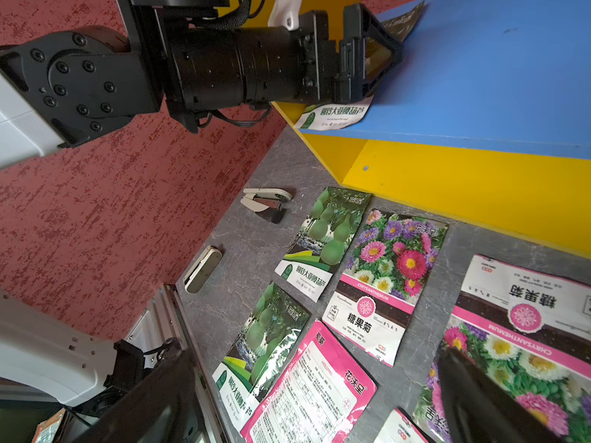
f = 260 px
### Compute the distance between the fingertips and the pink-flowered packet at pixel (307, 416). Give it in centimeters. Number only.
27.4

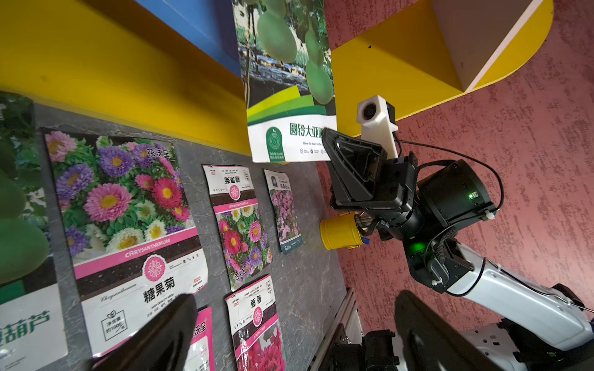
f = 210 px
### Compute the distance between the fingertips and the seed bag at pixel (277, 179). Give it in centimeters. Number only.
38.6

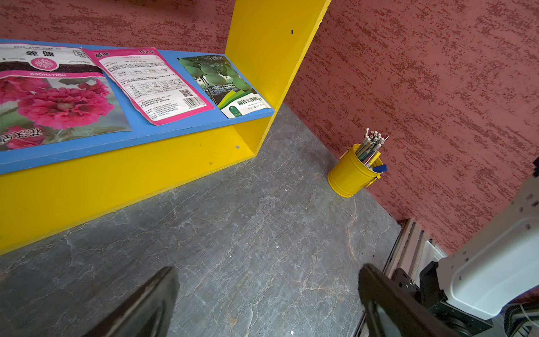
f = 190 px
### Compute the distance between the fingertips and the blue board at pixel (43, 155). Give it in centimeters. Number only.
24.2

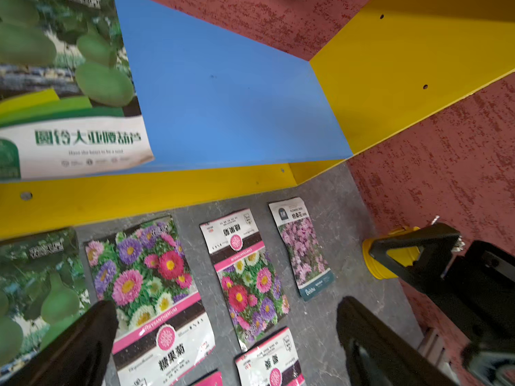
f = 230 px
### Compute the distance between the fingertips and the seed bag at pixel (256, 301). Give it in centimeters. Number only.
29.7

